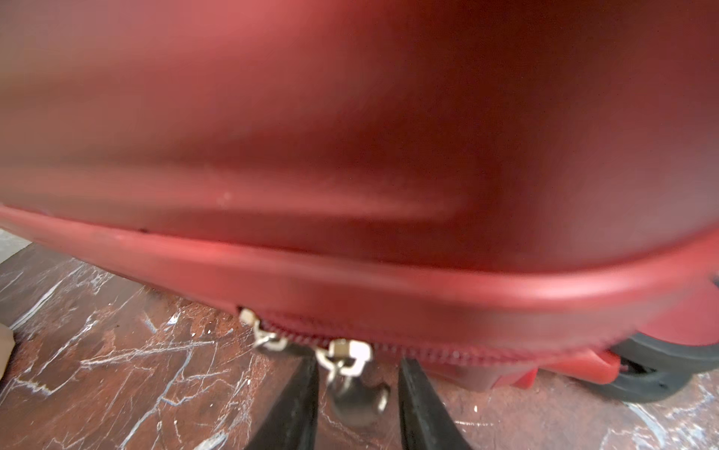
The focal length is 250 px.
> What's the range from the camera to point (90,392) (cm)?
Approximately 20.8 cm.
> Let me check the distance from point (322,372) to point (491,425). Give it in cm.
Roughly 10.0 cm.
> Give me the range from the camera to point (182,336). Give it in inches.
I'd say 8.5 in.
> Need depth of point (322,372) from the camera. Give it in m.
Somewhere near 0.167 m.
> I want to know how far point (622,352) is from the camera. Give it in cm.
That's 10.4 cm.
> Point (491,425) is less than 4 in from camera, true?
Nope.
